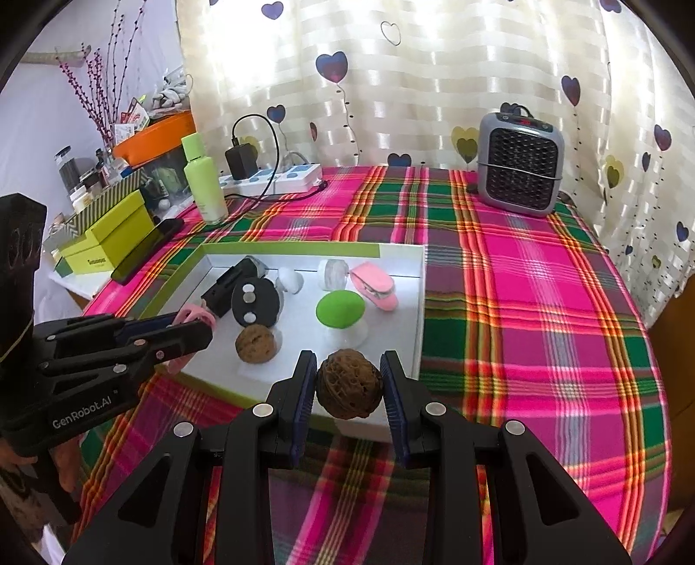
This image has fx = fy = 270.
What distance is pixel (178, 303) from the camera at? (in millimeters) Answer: 246 mm
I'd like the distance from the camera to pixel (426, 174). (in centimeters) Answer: 41.8 cm
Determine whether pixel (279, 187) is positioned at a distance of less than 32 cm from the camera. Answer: no
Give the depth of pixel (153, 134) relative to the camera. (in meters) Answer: 0.398 m
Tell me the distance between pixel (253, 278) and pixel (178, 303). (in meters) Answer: 0.102 m
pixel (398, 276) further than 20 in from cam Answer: no
